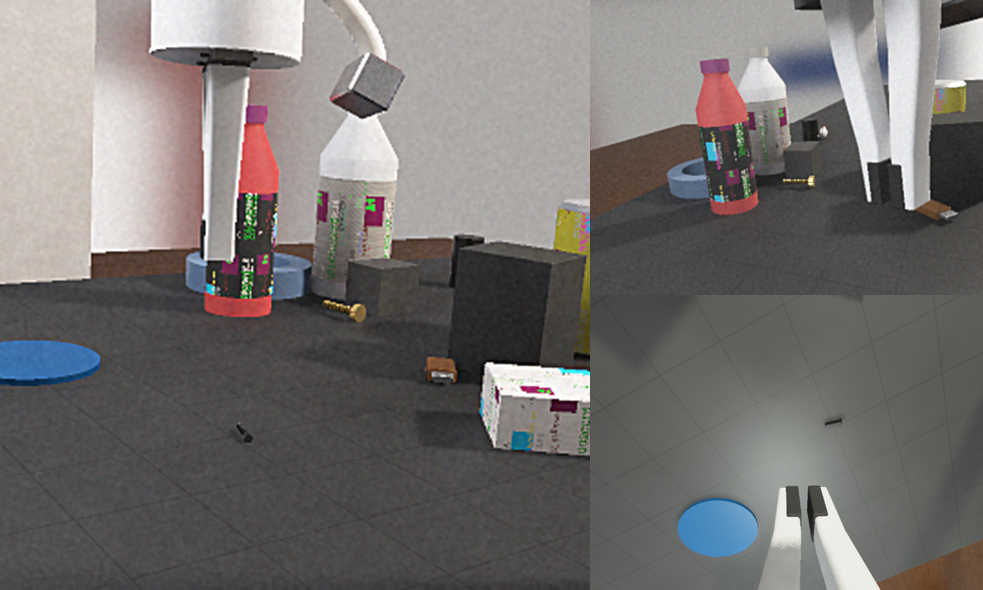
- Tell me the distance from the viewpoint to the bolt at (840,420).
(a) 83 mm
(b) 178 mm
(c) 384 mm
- (b) 178 mm
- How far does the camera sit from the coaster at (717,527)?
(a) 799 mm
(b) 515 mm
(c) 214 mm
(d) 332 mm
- (c) 214 mm
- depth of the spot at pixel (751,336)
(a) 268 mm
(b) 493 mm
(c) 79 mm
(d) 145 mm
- (d) 145 mm
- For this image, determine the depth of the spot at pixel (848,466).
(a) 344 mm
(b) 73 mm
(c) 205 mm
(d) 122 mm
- (c) 205 mm
